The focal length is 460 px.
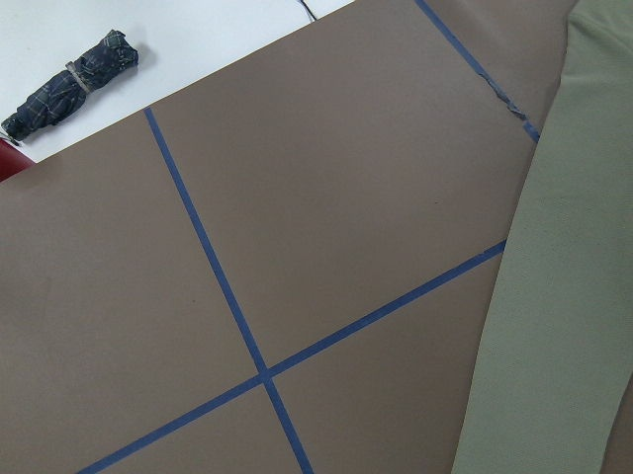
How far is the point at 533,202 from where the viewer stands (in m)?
0.510

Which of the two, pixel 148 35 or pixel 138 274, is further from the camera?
pixel 148 35

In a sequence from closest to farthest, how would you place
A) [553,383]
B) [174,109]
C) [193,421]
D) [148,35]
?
[553,383], [193,421], [174,109], [148,35]

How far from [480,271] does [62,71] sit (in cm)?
71.6

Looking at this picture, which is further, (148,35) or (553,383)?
(148,35)

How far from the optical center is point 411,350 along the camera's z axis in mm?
474

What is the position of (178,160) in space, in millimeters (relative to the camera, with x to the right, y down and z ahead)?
(-178, -102, 593)

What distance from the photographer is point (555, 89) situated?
55.6 cm

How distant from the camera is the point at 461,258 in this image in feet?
1.640

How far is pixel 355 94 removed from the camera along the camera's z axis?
0.592m

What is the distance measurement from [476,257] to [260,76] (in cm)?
36.8

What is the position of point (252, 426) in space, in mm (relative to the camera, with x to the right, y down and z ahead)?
(-66, 191, 469)

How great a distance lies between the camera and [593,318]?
1.511 feet

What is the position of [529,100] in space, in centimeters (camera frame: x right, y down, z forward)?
(25.7, -16.9, 55.6)

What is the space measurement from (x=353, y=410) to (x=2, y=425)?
38.8 centimetres

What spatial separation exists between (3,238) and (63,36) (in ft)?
1.465

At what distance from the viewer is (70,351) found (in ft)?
1.717

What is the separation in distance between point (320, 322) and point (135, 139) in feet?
1.159

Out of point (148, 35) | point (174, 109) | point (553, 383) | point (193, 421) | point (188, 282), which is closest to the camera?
point (553, 383)

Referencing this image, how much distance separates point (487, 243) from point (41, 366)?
51.9 cm

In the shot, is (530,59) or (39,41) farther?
(39,41)

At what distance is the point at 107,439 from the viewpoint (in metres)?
0.484

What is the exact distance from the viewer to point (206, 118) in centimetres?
61.0
